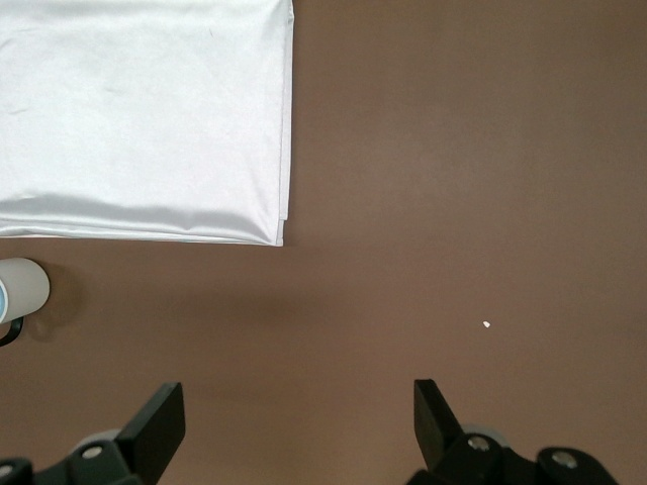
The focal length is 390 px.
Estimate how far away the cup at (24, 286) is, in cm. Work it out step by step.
Physical size ≈ 8.2 cm
Opposite edges: (24, 259), (24, 314)
Apparent size = 314 − 259 = 55 px
Distance from the camera = focal length × physical size ÷ apparent size = 390 × 8.2 ÷ 55 = 58.1 cm
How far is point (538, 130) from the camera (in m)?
0.541
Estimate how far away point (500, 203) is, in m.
0.554
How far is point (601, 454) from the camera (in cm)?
58.5
